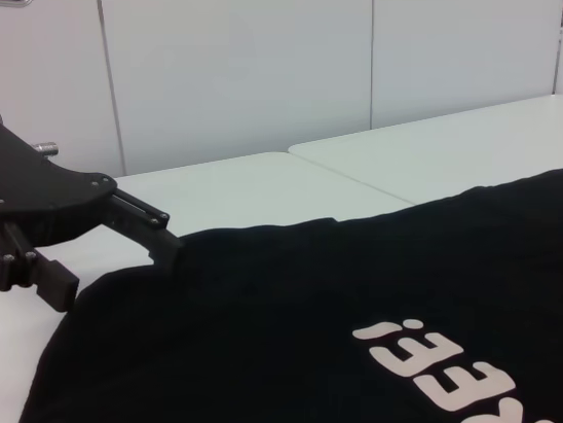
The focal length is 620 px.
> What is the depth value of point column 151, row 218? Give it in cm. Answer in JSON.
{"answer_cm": 44.2}
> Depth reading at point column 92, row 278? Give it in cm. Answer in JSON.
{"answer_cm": 53.3}
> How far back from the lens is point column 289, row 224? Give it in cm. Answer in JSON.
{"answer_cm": 61.9}
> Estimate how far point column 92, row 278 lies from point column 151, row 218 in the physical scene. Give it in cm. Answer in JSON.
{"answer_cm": 12.4}
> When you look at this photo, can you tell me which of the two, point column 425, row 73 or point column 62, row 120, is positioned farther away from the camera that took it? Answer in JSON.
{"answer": "point column 425, row 73"}
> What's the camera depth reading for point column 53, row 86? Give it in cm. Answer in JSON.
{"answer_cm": 77.1}
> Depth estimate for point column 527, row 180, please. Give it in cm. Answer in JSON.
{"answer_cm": 70.6}
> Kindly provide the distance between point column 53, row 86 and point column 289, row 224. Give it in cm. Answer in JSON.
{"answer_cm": 36.1}
